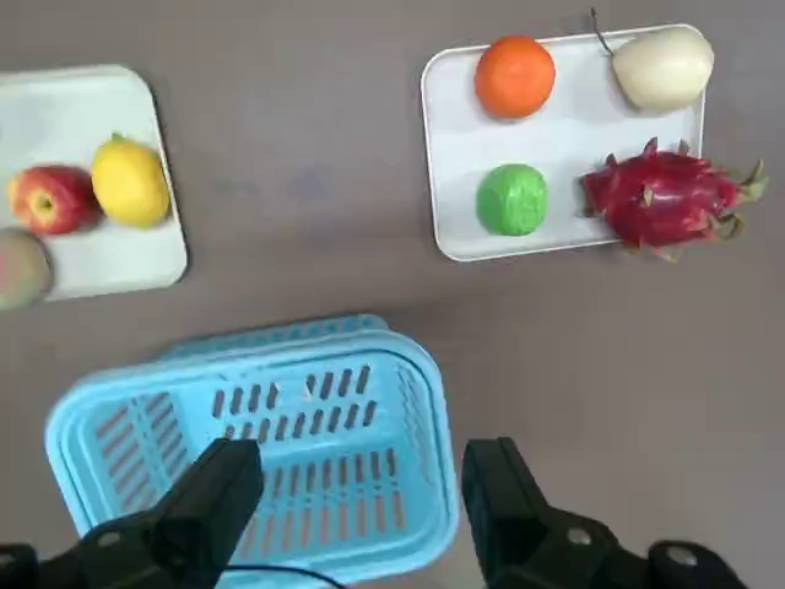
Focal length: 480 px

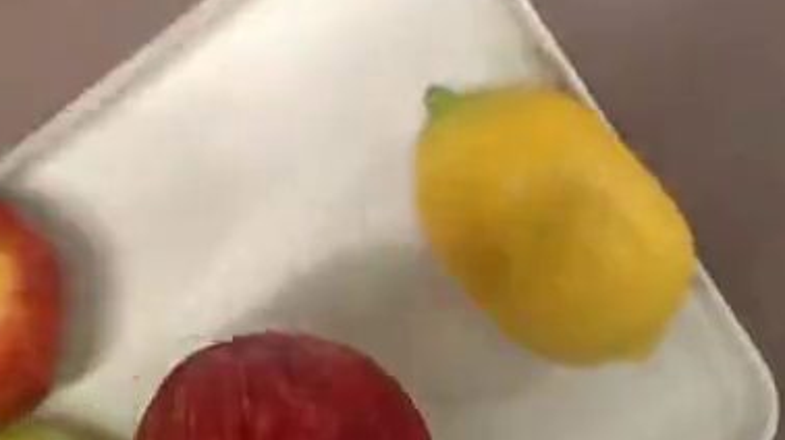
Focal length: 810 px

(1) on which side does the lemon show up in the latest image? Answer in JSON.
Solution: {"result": "right"}
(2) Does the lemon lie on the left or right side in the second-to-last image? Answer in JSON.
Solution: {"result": "left"}
